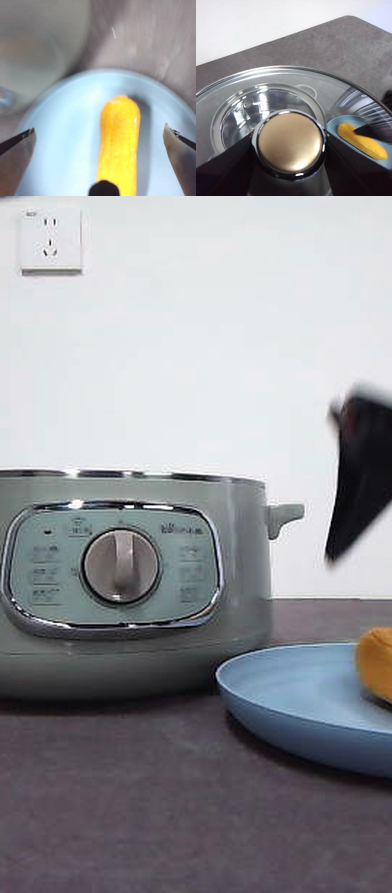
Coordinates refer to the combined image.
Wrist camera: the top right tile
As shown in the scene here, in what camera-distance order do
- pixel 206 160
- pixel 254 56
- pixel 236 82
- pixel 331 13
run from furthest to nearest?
pixel 331 13, pixel 254 56, pixel 206 160, pixel 236 82

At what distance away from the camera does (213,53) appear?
744mm

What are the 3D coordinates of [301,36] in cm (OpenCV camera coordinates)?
(3.6, -29.6, 89.6)

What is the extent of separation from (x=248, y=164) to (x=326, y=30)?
0.940 m

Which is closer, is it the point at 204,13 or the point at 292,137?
the point at 292,137

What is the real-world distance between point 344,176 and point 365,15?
1.296 metres

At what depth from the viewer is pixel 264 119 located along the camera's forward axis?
11.3 centimetres

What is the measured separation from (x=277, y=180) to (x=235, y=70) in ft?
2.182

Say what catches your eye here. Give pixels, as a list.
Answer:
- lid (205, 118)

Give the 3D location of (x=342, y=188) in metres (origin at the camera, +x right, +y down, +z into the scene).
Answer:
(0.024, 0.045, 0.093)

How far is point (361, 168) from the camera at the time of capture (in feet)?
0.265

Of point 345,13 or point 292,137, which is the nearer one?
point 292,137

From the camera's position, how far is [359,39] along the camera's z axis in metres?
0.892

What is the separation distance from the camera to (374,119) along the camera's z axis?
21.7 centimetres

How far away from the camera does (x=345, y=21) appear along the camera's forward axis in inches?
40.09

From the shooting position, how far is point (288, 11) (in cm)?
83.2

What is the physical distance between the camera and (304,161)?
94mm

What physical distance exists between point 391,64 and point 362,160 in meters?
0.785
